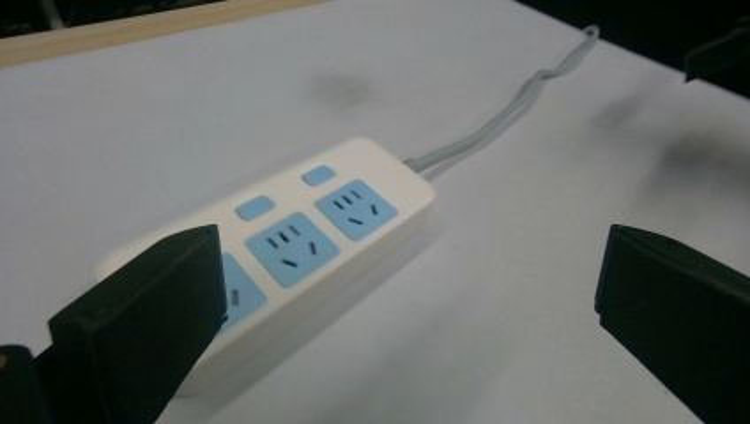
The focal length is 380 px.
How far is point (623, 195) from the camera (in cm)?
29.1
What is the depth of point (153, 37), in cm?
35.1
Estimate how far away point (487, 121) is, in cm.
33.8
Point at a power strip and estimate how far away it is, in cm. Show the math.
Position in the image: (313, 225)
Opposite edges: (237, 193), (316, 304)
Size in pixels = √((316 - 237)² + (304 - 193)²) = 136 px
Actual size ≈ 7.2 cm
Depth = focal length · actual size / size in pixels = 380 · 7.2 / 136 = 20.1 cm
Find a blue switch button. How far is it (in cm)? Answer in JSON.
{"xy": [321, 174], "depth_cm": 22.1}
